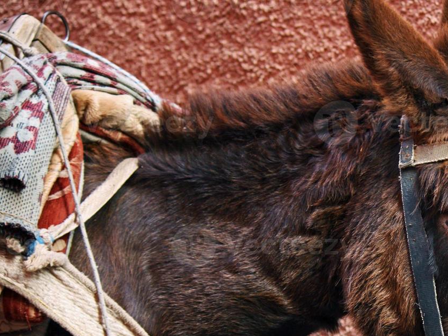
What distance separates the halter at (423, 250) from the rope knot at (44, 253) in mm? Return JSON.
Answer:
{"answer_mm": 474}
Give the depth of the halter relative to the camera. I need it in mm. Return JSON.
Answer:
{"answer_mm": 1106}
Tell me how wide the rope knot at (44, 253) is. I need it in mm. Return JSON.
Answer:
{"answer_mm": 50}
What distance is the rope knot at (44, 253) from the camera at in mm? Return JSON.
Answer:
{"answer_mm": 1057}
